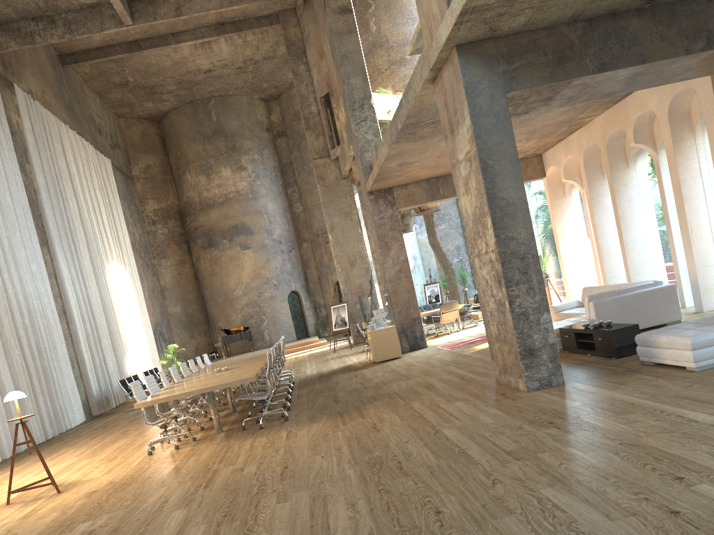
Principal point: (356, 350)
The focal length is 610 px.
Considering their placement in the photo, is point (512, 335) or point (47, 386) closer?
point (512, 335)

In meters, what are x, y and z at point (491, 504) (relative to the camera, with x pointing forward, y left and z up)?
(3.80, -0.84, -0.95)

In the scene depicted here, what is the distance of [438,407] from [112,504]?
11.9 feet

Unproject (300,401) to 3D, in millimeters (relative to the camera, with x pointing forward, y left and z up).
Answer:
(10311, 956, -864)

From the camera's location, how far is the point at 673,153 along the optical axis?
32.2 ft

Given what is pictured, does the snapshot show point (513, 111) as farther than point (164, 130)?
No

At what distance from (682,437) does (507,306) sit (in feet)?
9.47

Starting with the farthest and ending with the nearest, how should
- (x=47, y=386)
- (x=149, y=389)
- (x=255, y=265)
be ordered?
(x=255, y=265)
(x=47, y=386)
(x=149, y=389)

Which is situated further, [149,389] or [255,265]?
[255,265]

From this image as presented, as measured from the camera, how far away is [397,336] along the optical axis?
1353 centimetres

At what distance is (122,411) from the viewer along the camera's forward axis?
16156 millimetres

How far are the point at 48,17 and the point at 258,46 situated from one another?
10239 millimetres

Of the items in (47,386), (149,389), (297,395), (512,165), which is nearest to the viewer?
(512,165)

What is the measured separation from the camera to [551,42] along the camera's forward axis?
6.65 metres

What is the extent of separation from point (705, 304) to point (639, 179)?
2485cm

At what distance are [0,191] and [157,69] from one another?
12.0 meters

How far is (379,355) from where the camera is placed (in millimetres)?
13521

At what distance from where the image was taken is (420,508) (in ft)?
13.1

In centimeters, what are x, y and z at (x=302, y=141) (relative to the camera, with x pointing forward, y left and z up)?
(2796, 250, 956)

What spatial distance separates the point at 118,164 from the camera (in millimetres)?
24870

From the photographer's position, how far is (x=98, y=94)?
78.4 ft

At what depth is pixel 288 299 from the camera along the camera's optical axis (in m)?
28.1

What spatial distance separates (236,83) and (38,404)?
1822 centimetres
